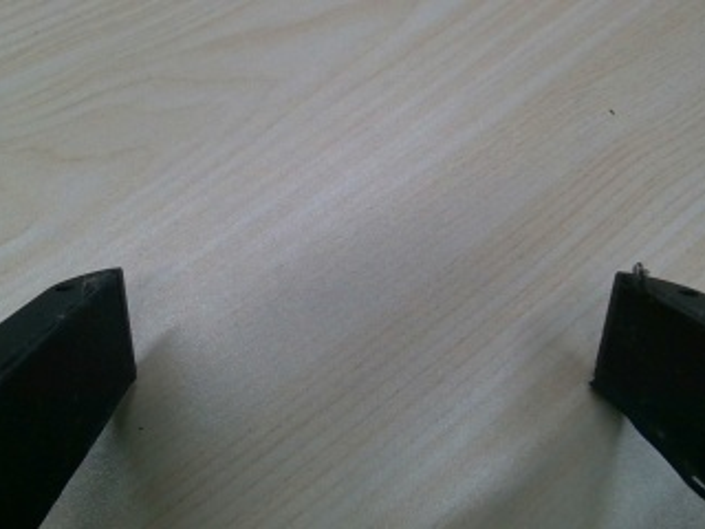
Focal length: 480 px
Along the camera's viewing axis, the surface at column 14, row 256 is 10.6 cm out.
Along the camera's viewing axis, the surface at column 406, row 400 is 9.8 cm out.
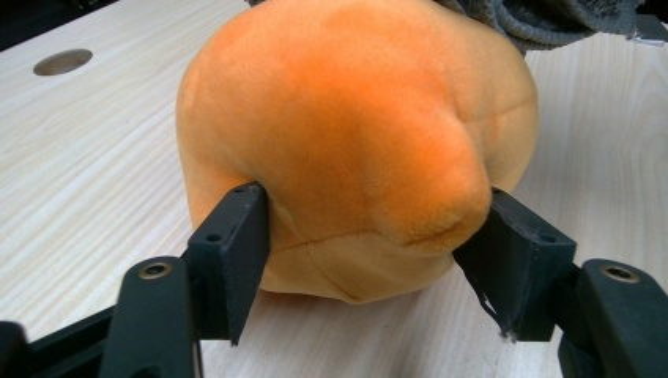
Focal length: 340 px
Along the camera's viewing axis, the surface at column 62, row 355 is 5.7 cm out.
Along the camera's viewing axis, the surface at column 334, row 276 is 10.9 cm out.
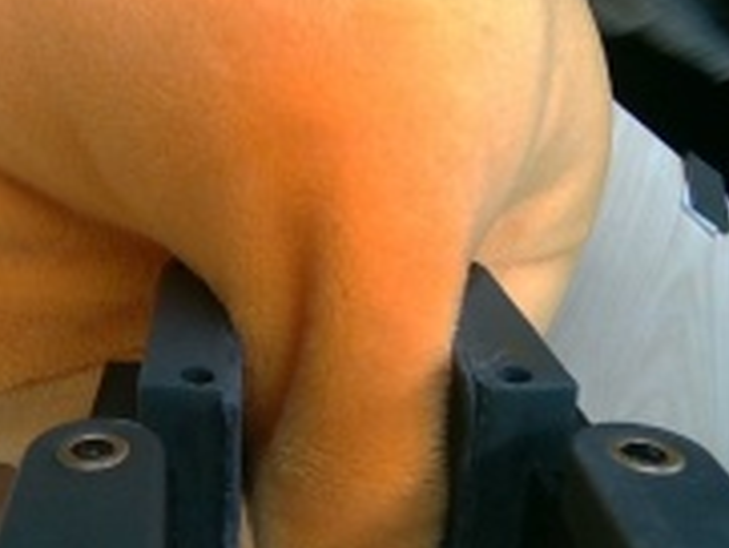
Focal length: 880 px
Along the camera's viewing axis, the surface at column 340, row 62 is 7.5 cm out.
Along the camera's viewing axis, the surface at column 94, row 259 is 9.3 cm out.
